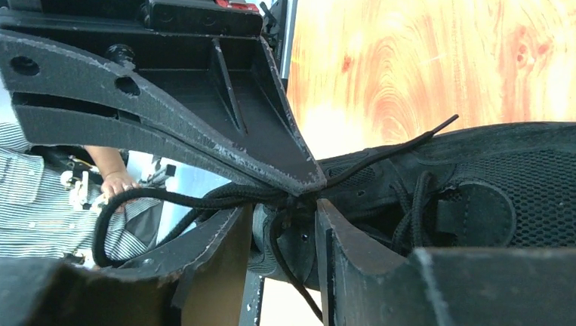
### I'd like the distance from the camera to the point at (x=527, y=57).
0.180 m.

### What's the distance from my viewpoint to the point at (x=423, y=145)?
0.156 m.

### How far does the point at (x=407, y=28) lie from the point of view of this shot?
0.266 m.

### For my depth test, please say which of the point at (x=461, y=202) and the point at (x=304, y=253) is the farther object.
The point at (x=304, y=253).

### So how far away from us is the point at (x=401, y=109) in this picture?
0.253 m.

### Distance, the point at (x=407, y=28) to the point at (x=527, y=57)?
0.107 m.

### What depth would a depth sensor at the camera report for the point at (x=555, y=119)?
0.162 m.

